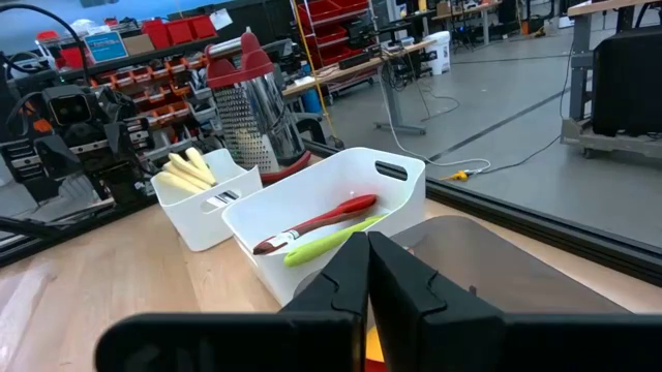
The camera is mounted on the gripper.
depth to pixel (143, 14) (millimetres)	3724
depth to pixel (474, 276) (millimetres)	241
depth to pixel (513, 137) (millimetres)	2702
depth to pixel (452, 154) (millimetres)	2743
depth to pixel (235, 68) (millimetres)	614
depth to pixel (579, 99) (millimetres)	2356
